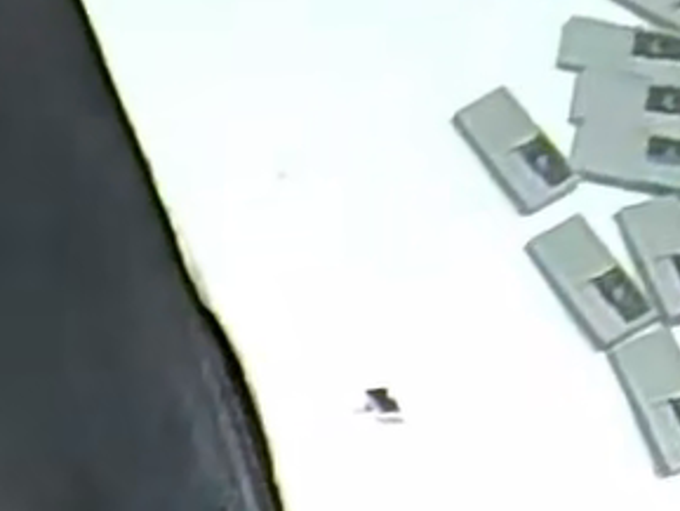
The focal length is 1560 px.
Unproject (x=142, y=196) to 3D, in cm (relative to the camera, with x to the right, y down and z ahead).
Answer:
(-3.8, -1.1, 30.6)

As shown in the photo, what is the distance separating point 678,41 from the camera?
0.333 metres

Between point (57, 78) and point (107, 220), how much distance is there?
3.4 centimetres

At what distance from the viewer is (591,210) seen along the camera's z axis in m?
0.315

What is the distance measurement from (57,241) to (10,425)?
0.039 meters

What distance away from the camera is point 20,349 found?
29.2 cm

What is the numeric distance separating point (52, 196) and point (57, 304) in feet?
0.077

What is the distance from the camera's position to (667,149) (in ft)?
1.056

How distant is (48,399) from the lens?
0.286 m

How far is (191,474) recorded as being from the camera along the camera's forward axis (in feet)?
0.916

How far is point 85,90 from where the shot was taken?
31.5 centimetres

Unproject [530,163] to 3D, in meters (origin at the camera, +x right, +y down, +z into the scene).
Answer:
(0.039, -0.019, 0.320)

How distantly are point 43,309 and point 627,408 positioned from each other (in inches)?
4.43

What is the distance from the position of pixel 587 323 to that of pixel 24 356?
0.353 ft

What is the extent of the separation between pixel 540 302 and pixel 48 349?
95 millimetres

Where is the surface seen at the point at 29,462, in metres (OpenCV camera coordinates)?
(-0.055, 0.037, 0.281)

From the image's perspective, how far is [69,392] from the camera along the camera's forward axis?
288 millimetres

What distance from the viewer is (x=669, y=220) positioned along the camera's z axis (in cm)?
31.4
